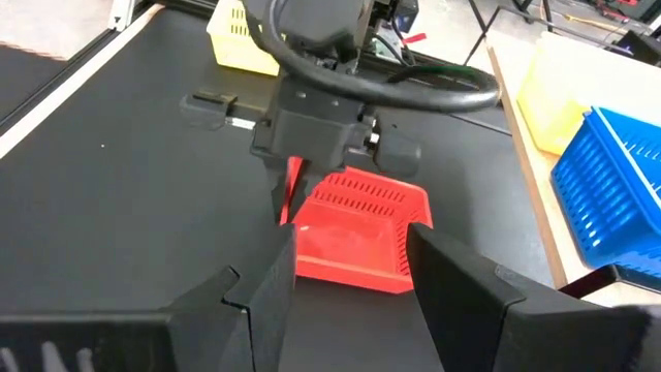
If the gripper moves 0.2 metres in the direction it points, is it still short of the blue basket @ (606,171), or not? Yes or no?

no

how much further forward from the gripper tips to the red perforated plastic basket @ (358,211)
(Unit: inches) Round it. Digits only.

10

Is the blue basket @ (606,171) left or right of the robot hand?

right

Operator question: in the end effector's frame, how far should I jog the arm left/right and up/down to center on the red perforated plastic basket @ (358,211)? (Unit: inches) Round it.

right by 1, then down by 4

